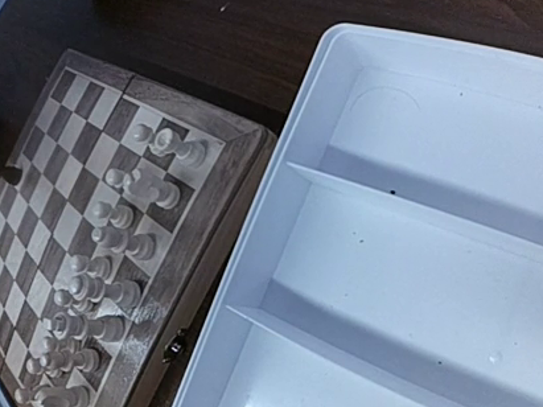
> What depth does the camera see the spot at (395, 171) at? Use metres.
0.233 m.
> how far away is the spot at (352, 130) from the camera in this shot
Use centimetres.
25.1 cm.
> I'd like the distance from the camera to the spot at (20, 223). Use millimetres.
365 mm.
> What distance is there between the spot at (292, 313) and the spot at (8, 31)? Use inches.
25.8 in.
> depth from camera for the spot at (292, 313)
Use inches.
9.4 in.
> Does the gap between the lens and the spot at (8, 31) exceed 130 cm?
Nope.
